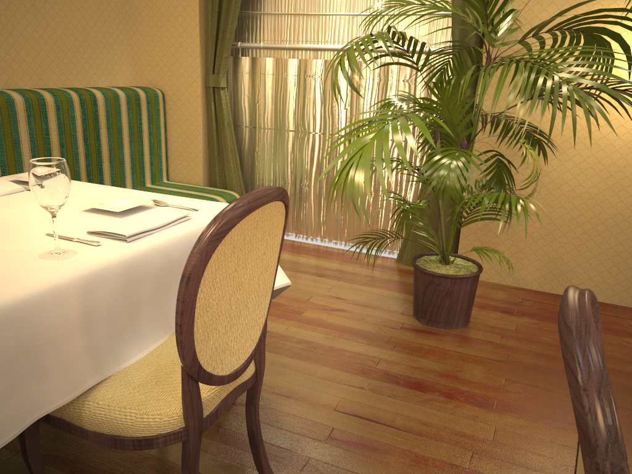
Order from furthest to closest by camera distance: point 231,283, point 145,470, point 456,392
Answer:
point 456,392
point 145,470
point 231,283

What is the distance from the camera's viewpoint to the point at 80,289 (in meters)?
1.21

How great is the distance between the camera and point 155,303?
144 centimetres

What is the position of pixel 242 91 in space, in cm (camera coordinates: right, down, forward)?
(-52, -104, 389)

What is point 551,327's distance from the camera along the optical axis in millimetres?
2764

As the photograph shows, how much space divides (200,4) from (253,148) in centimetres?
102

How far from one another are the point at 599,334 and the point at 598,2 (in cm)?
253

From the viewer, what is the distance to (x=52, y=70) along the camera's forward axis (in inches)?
128

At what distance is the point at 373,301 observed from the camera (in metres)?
2.98

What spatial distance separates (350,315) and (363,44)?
1314 millimetres

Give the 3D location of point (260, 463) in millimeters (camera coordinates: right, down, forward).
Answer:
(-162, 656, 1587)

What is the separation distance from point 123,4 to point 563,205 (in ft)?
10.1

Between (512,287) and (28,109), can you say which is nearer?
(28,109)

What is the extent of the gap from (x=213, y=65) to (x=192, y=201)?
7.33ft

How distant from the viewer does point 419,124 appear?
6.64 ft

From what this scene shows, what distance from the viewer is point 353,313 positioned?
9.29 ft

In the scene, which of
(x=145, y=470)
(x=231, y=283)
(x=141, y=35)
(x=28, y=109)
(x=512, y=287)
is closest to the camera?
(x=231, y=283)

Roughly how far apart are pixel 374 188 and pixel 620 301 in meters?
1.60

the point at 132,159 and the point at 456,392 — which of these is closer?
the point at 456,392

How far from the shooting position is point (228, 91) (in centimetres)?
395

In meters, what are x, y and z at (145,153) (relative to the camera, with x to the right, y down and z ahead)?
(-1.19, -0.58, 3.82)

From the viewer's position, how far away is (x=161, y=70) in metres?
3.90

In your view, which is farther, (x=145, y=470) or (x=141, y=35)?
(x=141, y=35)
